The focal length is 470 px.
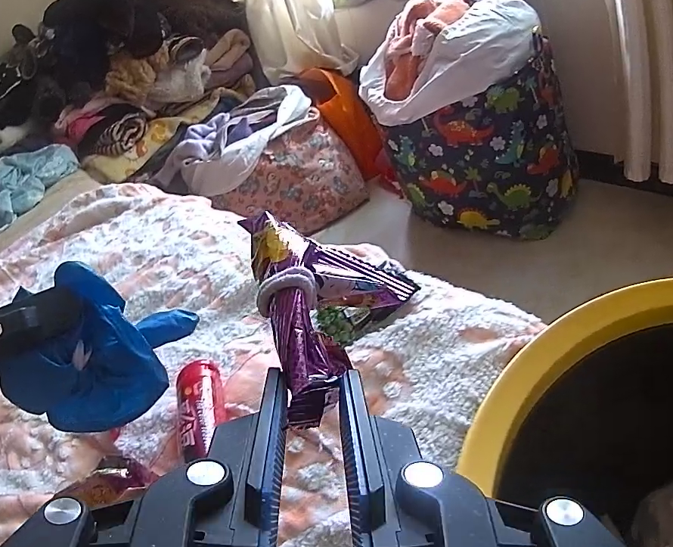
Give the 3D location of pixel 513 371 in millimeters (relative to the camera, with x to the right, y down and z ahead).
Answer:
(90, 50, 221)

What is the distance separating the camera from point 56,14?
4.509ft

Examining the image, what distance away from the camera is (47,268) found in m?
0.591

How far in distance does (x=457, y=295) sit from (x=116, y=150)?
1556mm

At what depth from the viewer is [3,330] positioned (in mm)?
130

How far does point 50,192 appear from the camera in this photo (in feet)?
3.846

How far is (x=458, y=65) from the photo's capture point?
92.0cm

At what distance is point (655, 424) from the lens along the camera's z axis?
0.810 ft

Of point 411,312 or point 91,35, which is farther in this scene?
point 91,35

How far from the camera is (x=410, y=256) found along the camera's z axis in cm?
126.3

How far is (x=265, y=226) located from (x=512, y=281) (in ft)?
3.303

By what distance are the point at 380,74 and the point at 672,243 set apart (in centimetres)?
87.2

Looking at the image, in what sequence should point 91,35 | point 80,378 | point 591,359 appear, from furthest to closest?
1. point 91,35
2. point 591,359
3. point 80,378

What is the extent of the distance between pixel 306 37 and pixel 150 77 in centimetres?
59.9

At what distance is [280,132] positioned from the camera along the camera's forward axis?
4.516 ft

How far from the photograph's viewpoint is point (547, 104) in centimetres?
100.3

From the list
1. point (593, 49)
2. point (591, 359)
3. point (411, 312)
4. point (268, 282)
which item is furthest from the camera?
point (593, 49)

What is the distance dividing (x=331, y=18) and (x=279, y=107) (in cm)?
45.8

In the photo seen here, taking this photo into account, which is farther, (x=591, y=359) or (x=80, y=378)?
(x=591, y=359)

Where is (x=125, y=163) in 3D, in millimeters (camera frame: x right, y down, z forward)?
(-761, -399, 1532)

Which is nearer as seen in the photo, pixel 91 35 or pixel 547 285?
pixel 547 285

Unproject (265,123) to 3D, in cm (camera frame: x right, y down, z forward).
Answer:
(-22.1, -47.5, 141.1)
